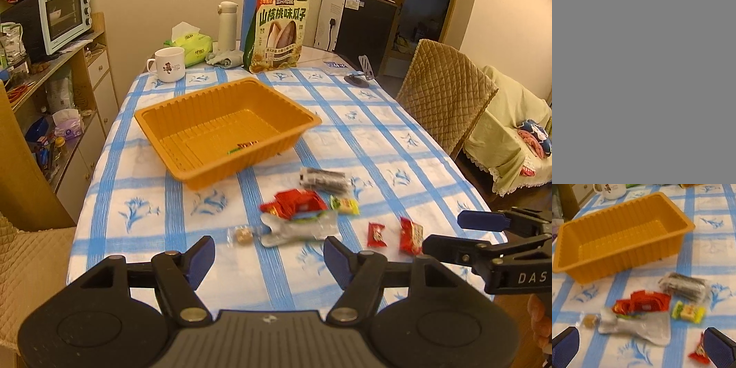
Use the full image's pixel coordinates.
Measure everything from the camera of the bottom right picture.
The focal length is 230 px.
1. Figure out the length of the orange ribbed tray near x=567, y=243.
273 millimeters
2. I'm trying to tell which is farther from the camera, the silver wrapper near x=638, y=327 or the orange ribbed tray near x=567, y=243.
The orange ribbed tray
